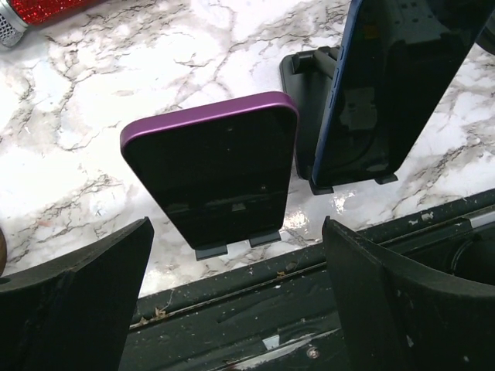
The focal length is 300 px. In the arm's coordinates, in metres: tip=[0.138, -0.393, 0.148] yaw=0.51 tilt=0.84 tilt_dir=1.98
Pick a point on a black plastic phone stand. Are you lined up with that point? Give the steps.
Black plastic phone stand: pixel (306, 71)
Spot straight below the gripper: (232, 217)
Error right in the picture: about 0.071 m
Error up in the picture: about 0.118 m
Picture right, in the arm's axes = (cos(yaw), sin(yaw)) = (cos(0.51), sin(0.51)) = (0.873, 0.488)
Picture up, in the arm's axes = (-sin(yaw), cos(yaw)) = (-0.488, 0.873)
Move = error right * picture right + error up * picture up = 0.071 * (0.873, 0.488) + 0.118 * (-0.488, 0.873) = (0.004, 0.138) m
Target = tip + move = (0.138, -0.393) + (0.004, 0.138) = (0.142, -0.255) m
Distance to move = sqrt(0.004^2 + 0.138^2) = 0.138 m
Lined up (within 0.02 m)? 0.138 >= 0.02, so no
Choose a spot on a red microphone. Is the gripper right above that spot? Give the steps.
Red microphone: pixel (19, 15)
Spot straight below the gripper: (232, 217)
Error right in the picture: about -0.156 m
Error up in the picture: about 0.147 m
Picture right, in the arm's axes = (cos(yaw), sin(yaw)) = (cos(0.51), sin(0.51)) = (0.873, 0.488)
Picture up, in the arm's axes = (-sin(yaw), cos(yaw)) = (-0.488, 0.873)
Move = error right * picture right + error up * picture up = -0.156 * (0.873, 0.488) + 0.147 * (-0.488, 0.873) = (-0.208, 0.052) m
Target = tip + move = (0.138, -0.393) + (-0.208, 0.052) = (-0.070, -0.341) m
Distance to move = sqrt((-0.208)^2 + 0.052^2) = 0.214 m
Lined up (within 0.02 m)? 0.214 >= 0.02, so no
